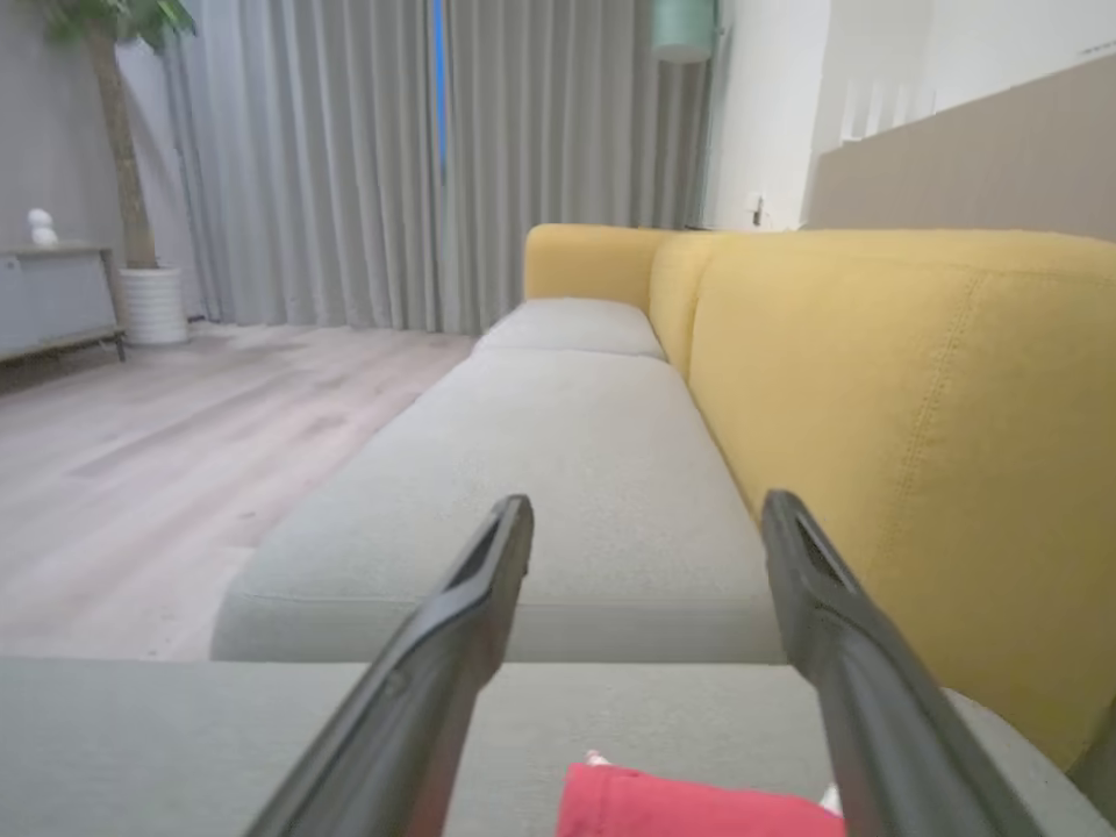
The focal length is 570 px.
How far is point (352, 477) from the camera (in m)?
0.687
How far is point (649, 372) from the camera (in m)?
1.304
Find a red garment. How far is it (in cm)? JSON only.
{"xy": [620, 803], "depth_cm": 21.5}
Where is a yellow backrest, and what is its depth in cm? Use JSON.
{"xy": [971, 381], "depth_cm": 42.5}
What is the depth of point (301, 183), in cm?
315.3
